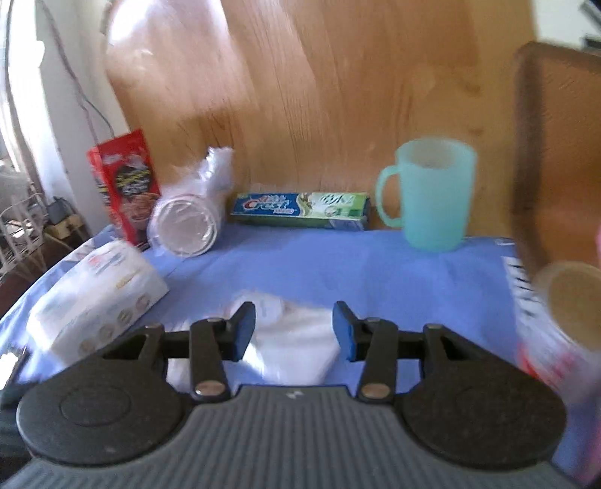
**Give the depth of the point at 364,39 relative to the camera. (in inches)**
10 in

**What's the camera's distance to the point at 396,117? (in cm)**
31 cm

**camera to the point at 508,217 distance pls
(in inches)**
10 in

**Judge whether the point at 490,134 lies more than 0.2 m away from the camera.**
yes

